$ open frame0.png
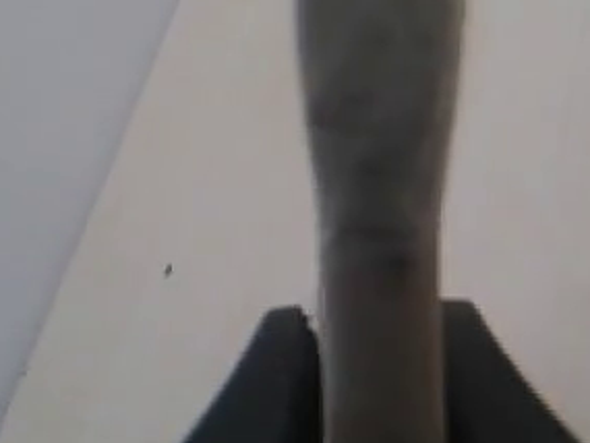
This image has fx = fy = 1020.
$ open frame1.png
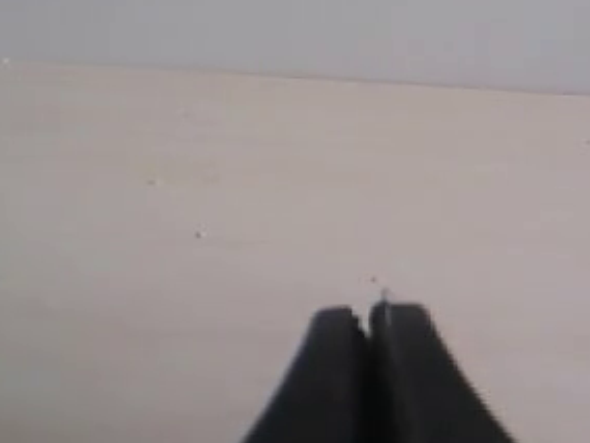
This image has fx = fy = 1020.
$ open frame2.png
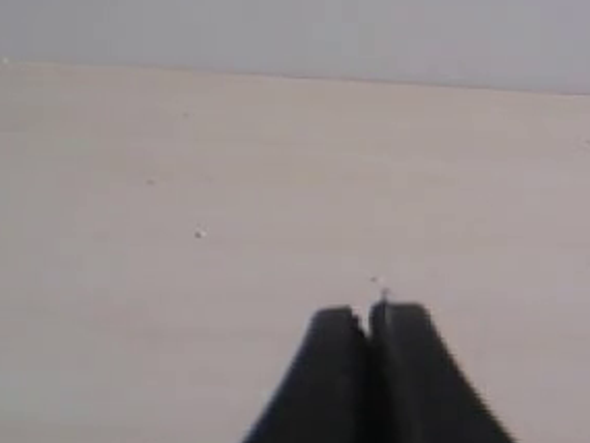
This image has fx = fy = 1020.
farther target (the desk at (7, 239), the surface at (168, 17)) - the surface at (168, 17)
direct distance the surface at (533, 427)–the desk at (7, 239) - 27.0cm
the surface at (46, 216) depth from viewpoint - 54.1cm
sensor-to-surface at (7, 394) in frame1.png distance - 43.3cm
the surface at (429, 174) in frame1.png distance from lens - 59.2cm
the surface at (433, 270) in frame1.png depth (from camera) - 51.4cm
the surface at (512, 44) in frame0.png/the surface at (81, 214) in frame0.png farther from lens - the surface at (81, 214) in frame0.png
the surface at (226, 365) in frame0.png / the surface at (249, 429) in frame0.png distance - 16.0cm
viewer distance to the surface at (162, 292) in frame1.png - 49.0cm
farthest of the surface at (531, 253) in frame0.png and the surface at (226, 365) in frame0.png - the surface at (226, 365) in frame0.png
